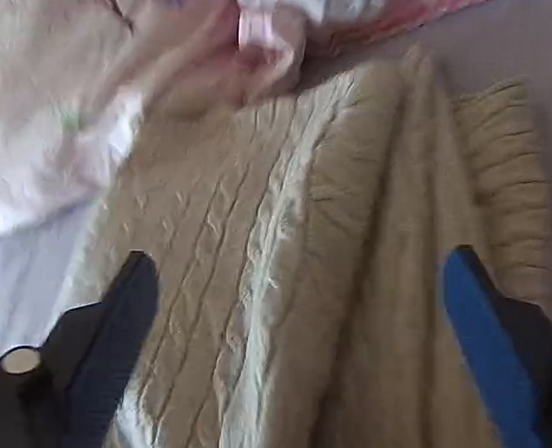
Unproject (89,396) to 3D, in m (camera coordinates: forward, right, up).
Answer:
(0.083, -0.032, -0.031)

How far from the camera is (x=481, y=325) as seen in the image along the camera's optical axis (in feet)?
0.306

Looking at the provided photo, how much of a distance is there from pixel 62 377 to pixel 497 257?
15.4 centimetres

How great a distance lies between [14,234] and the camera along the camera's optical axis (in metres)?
0.566

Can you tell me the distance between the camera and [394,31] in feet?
0.974

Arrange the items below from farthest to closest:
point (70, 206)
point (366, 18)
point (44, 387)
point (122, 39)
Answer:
point (70, 206)
point (122, 39)
point (366, 18)
point (44, 387)

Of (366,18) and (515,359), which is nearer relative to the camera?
(515,359)

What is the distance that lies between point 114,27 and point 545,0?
282mm

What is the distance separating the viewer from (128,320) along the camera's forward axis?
0.103 m

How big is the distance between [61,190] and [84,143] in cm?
7.8

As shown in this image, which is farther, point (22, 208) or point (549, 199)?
point (22, 208)

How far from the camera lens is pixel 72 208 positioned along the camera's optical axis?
477 millimetres

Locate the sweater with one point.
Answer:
(268, 291)

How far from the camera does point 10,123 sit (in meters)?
0.390

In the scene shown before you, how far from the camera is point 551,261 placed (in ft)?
0.572

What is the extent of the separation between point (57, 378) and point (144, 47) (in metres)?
0.304

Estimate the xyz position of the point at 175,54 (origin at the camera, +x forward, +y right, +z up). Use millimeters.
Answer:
(340, -72, 117)

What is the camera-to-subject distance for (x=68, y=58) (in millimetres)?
344
